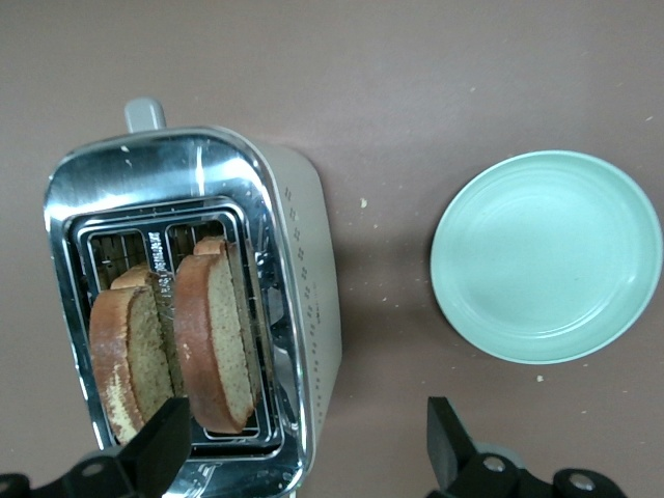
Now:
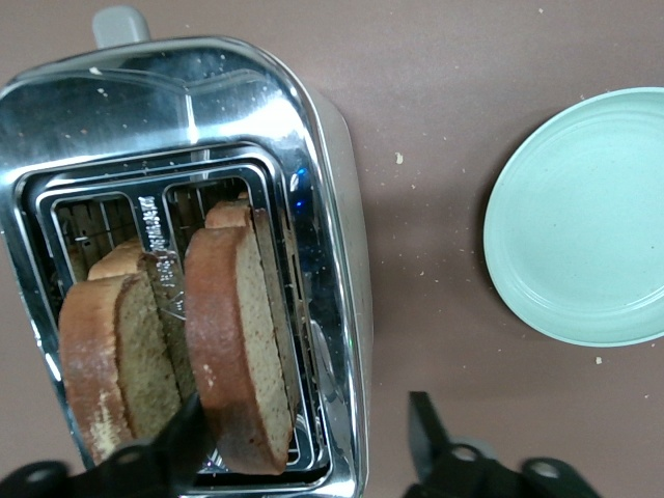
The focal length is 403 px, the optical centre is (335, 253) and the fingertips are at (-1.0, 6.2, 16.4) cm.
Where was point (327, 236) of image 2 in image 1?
[278, 262]
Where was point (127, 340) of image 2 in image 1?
[134, 331]
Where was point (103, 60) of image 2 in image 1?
[130, 141]
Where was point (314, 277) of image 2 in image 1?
[268, 291]
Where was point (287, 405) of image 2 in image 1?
[250, 389]
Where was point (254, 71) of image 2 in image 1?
[229, 150]
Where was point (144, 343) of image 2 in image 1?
[146, 336]
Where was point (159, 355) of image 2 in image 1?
[157, 346]
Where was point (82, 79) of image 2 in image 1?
[116, 153]
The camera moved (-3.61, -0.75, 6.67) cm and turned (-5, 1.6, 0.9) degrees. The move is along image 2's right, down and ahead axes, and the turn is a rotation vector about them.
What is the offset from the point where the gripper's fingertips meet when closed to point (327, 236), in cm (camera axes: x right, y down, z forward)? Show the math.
Match in image 1: (278, 262)
Lens distortion: small
Without the rotation = (278, 262) rotated by (5, -1.6, -0.9) degrees = (266, 228)
Disparity in x = 266 − 327 = -61 px
Pixels from centre = 266 − 335 = -69 px
Depth = (focal length × move right − pixels from centre × move ahead) / disparity = (403 × (-3.61) − (-69) × 6.67) / (-61) = (-1454.83 − (-460.23)) / (-61) = -994.6 / (-61) = 16.3 cm
Right of the camera = (x − centre x) × depth / focal length = (327 − 335) × 16.3 / 403 = -0.3 cm
Down from the camera = (y − centre y) × depth / focal length = (236 − 253) × 16.3 / 403 = -0.7 cm
From the fingertips = (right, down, depth) − fingertips = (-0.3, -0.7, 16.3) − (-1.0, 6.2, 16.4) = (0.7, -6.9, -0.1) cm
Is that point where the fingertips would close? no
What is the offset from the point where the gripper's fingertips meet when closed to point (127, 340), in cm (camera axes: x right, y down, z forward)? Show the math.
Match in image 1: (134, 331)
Lens distortion: small
Without the rotation = (134, 331) rotated by (5, -1.6, -0.9) degrees = (124, 299)
Disparity in y = 299 − 340 = -41 px
Pixels from centre = 299 − 253 = 46 px
Depth = (focal length × move down − pixels from centre × move ahead) / disparity = (403 × (-0.75) − 46 × 6.67) / (-41) = (-302.25 − 306.82) / (-41) = -609.07 / (-41) = 14.9 cm
Right of the camera = (x − centre x) × depth / focal length = (127 − 335) × 14.9 / 403 = -7.7 cm
Down from the camera = (y − centre y) × depth / focal length = (340 − 253) × 14.9 / 403 = 3.2 cm
From the fingertips = (right, down, depth) − fingertips = (-7.7, 3.2, 14.9) − (-1.0, 6.2, 16.4) = (-6.7, -3.0, -1.5) cm
Is that point where the fingertips would close? no
